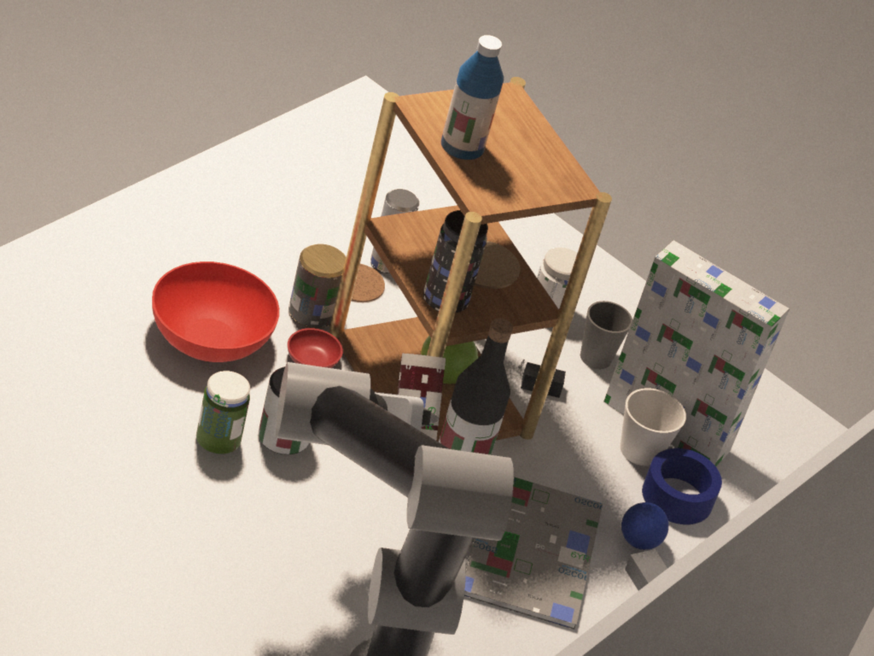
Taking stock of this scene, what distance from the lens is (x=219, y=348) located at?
318.7 cm

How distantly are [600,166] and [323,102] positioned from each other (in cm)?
130.3

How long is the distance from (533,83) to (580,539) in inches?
85.97

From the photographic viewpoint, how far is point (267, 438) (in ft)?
10.30

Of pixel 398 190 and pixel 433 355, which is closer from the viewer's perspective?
pixel 433 355

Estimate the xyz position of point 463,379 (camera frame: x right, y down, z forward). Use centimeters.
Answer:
(3.7, 7.0, 304.4)

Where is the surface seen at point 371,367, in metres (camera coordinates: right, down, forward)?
(-0.096, 0.058, 3.300)

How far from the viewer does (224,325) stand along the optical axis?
3.32 m

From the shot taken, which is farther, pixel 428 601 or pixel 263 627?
pixel 263 627

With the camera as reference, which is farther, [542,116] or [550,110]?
[550,110]

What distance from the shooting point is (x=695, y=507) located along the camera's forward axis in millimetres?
3192

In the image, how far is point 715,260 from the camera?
4.79 meters

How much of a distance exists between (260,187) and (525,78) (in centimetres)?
168.2

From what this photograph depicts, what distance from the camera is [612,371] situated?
3425mm

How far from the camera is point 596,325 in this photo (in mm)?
3362

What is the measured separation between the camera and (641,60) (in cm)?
530.3

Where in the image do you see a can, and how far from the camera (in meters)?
(317,285), 3.299 meters

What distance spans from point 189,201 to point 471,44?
5.942 ft
